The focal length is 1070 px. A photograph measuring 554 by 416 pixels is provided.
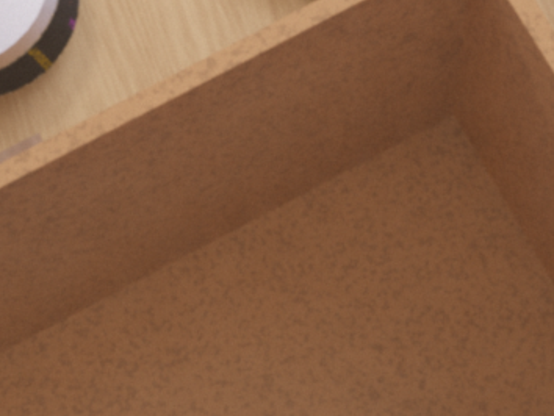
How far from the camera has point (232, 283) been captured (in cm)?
44.8

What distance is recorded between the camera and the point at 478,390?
0.427m

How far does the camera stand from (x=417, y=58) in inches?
14.07

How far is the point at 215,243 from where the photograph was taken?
45.2 centimetres

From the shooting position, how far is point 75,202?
0.330 m

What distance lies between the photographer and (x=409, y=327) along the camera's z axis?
0.435 m

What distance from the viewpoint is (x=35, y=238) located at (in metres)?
0.342
